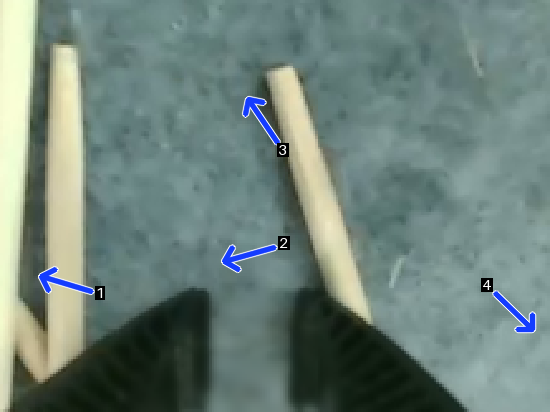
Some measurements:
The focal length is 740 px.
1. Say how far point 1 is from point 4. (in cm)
About 8.0 cm apart.
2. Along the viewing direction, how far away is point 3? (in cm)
Its depth is about 11.1 cm.
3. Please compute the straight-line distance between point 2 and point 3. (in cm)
That's roughly 2.7 cm.
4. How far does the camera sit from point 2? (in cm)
Its depth is about 11.9 cm.
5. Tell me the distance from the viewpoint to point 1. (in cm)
Around 12.0 cm.
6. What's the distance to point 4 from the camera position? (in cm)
I'd say 12.3 cm.
